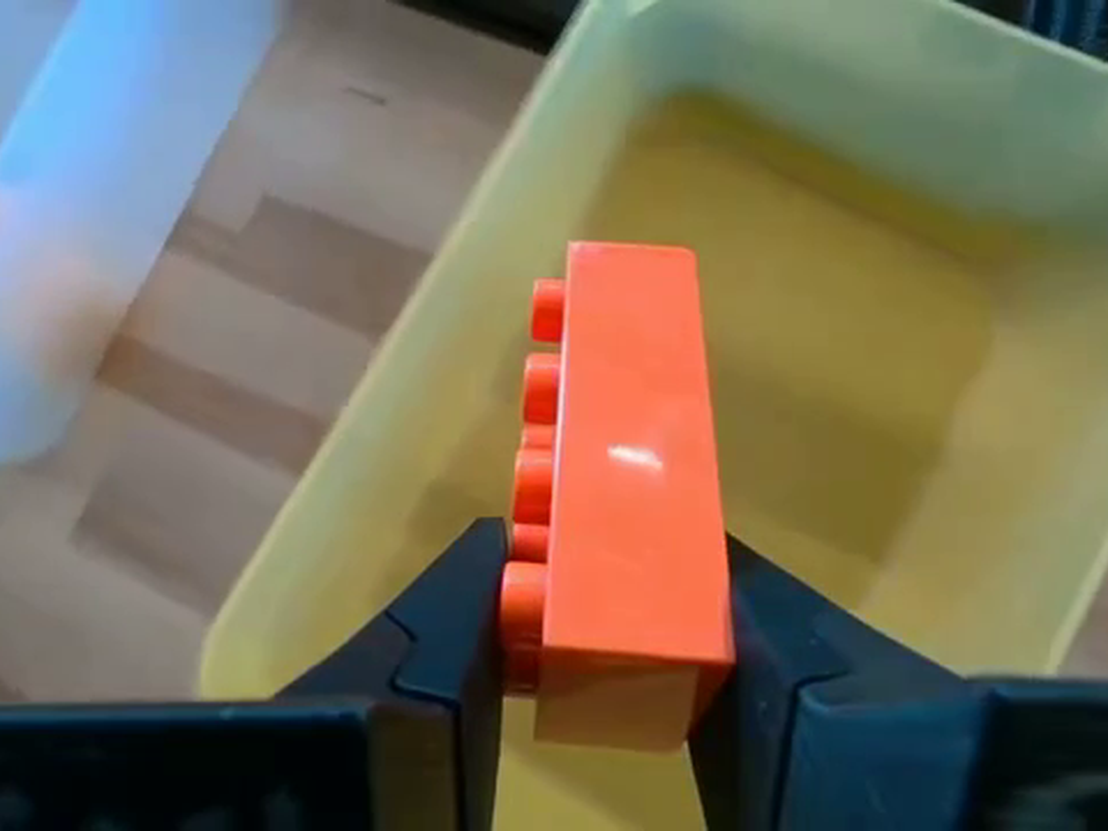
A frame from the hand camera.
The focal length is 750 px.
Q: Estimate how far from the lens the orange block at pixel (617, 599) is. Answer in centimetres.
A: approximately 8 centimetres
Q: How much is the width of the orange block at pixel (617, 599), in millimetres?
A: approximately 24 millimetres
